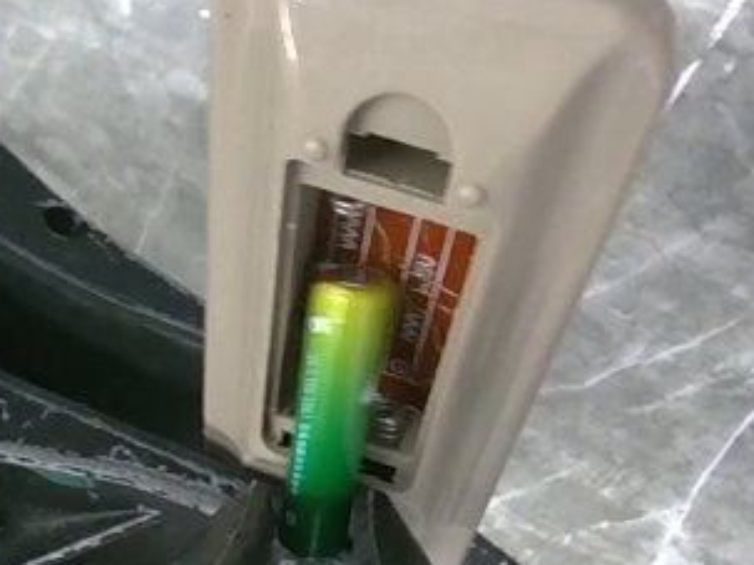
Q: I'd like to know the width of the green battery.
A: 11 millimetres
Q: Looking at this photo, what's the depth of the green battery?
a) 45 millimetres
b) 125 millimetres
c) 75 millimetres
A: b) 125 millimetres
